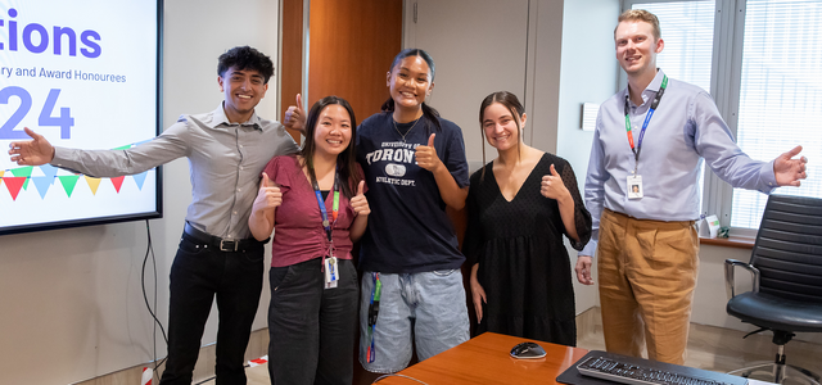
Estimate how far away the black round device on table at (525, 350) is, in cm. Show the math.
Edges: (509, 352), (546, 352)
Real span ≈ 10.4 cm
Span in pixels = 546 − 509 = 37 px
Focal length ≈ 590 px
Distance = focal length × real span / span in pixels = 590 × 10.4 / 37 = 165.8 cm
